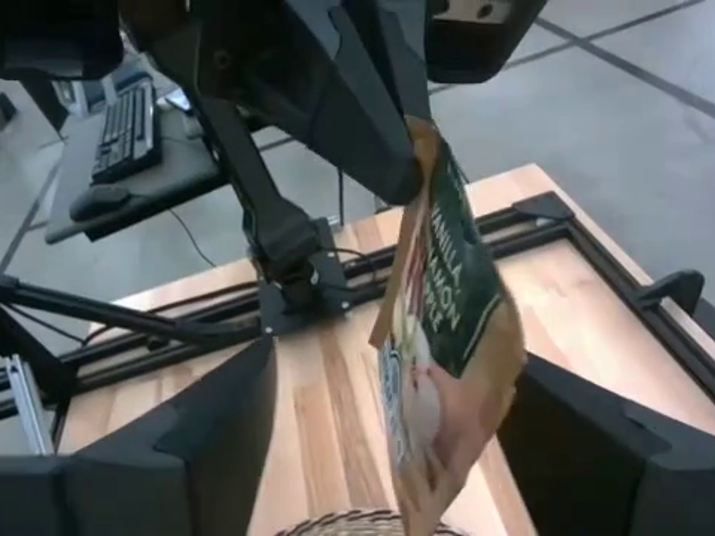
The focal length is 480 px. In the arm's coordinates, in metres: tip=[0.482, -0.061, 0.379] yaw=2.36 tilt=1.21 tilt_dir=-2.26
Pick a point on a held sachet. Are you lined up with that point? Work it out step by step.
Held sachet: pixel (444, 319)
Where the gripper would land, going straight down: (384, 370)
Gap right in the image: about 0.014 m
Gap up in the image: about -0.007 m, after correcting for the viewing angle (in raw pixels, the point is above the landing spot)
Image right, in the arm's axes = (cos(yaw), sin(yaw)) = (cos(2.36), sin(2.36)) = (-0.710, 0.704)
Image up, in the arm's axes = (-sin(yaw), cos(yaw)) = (-0.704, -0.710)
Move = gap right * image right + gap up * image up = 0.014 * (-0.710, 0.704) + (-0.007) * (-0.704, -0.710) = (-0.005, 0.015) m
Goal = tip + move = (0.482, -0.061) + (-0.005, 0.015) = (0.477, -0.046) m
Distance to move = sqrt((-0.005)^2 + 0.015^2) = 0.016 m
Lined up (within 0.02 m)? 0.016 < 0.02, so yes
